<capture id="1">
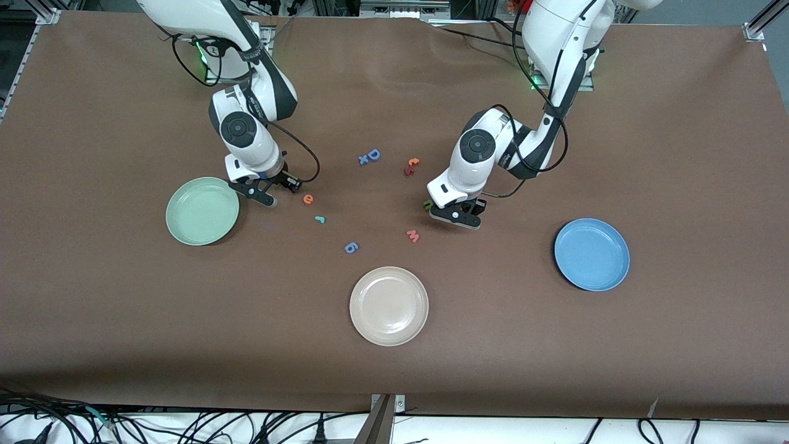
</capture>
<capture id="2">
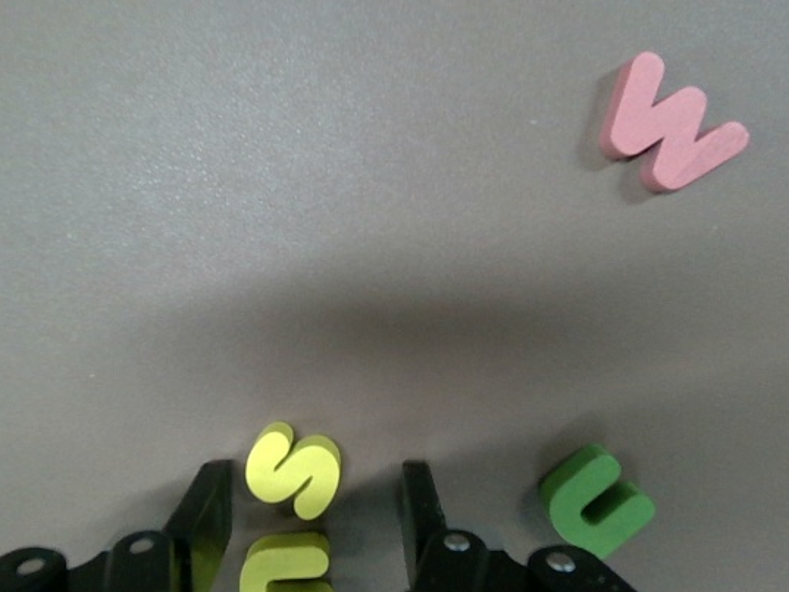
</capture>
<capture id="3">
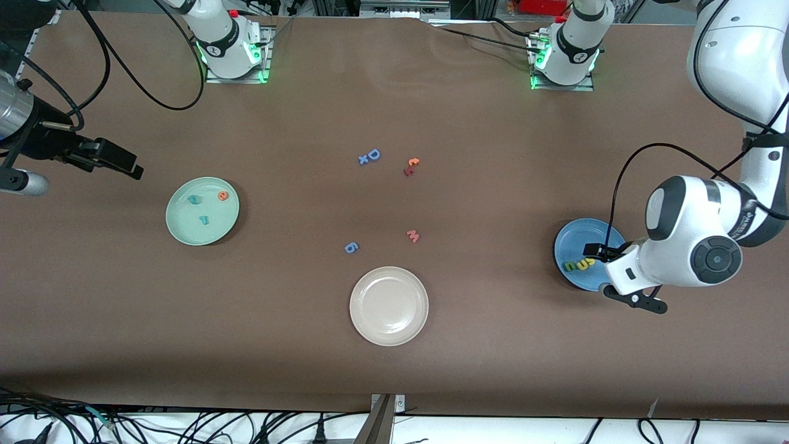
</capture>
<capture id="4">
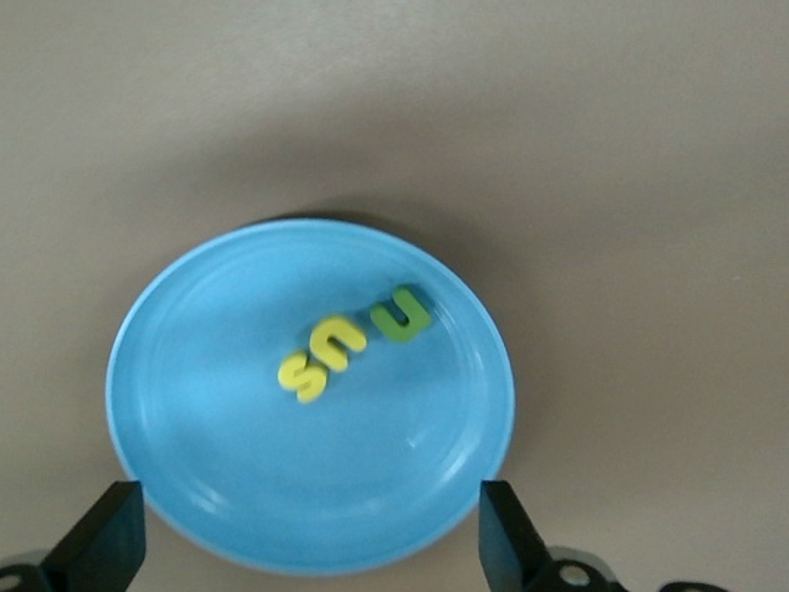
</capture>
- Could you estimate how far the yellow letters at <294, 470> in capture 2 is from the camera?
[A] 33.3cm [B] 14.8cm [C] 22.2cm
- B
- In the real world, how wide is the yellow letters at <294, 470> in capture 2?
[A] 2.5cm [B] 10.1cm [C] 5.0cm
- A
